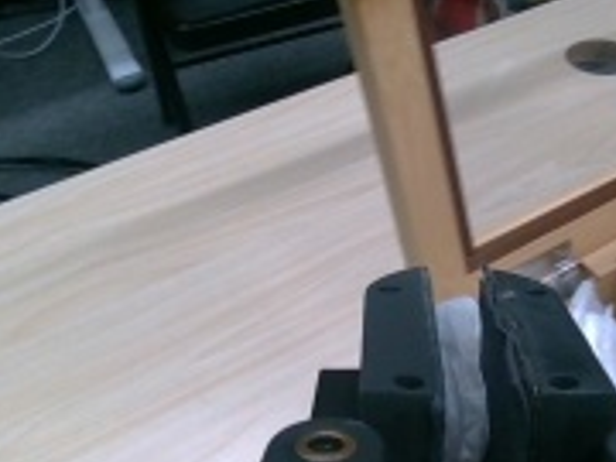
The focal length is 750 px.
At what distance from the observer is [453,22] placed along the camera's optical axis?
9.45 inches

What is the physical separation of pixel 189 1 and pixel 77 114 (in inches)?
27.27

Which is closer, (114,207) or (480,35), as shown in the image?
(480,35)

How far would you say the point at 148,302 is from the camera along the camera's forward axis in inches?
15.82

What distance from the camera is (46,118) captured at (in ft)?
5.68

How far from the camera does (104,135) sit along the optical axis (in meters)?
1.65

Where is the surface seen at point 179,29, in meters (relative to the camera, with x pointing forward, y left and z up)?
(1.126, 0.179, 0.287)

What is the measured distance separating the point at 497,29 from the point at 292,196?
8.66 inches

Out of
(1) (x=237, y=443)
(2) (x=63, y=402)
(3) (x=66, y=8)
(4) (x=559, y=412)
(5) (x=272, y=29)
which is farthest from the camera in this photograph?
(3) (x=66, y=8)

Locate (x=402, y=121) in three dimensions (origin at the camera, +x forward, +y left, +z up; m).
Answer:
(0.241, -0.031, 0.035)

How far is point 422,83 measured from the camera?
0.784ft

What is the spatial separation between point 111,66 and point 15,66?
28.2cm

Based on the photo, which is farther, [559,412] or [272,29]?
[272,29]

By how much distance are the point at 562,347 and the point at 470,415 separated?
0.01m

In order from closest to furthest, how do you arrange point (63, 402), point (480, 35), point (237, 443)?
point (480, 35)
point (237, 443)
point (63, 402)

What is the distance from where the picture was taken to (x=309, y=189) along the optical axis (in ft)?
1.49

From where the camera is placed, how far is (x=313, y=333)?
0.37 metres

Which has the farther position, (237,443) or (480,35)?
(237,443)

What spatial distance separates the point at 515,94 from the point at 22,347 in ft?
0.90

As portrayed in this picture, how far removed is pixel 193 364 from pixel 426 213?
6.46 inches

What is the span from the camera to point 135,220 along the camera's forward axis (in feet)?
1.48

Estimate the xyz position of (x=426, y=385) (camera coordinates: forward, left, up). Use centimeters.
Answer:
(8.0, -1.3, -1.7)

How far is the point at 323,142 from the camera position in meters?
0.49
